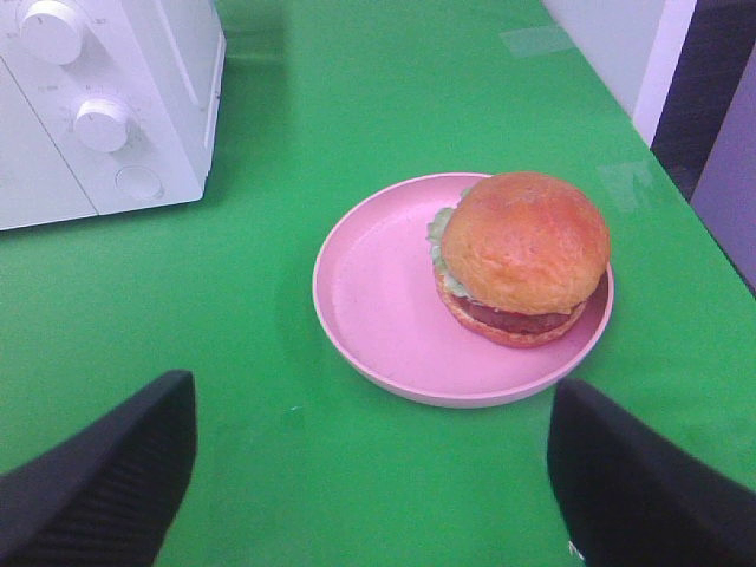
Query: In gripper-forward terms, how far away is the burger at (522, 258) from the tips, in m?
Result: Roughly 0.198 m.
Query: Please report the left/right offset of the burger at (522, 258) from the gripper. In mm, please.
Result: 76 mm to the right.
